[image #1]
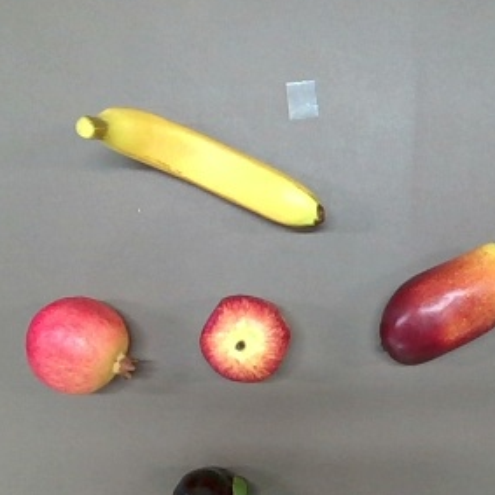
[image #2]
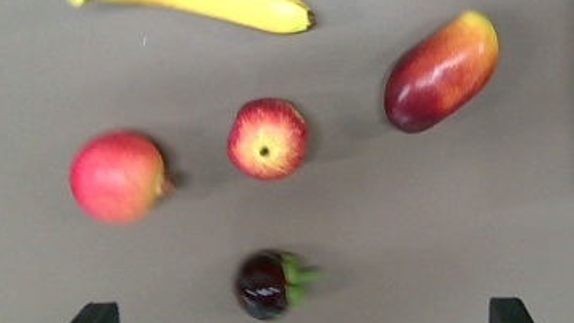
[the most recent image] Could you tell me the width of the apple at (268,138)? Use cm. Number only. 6.5
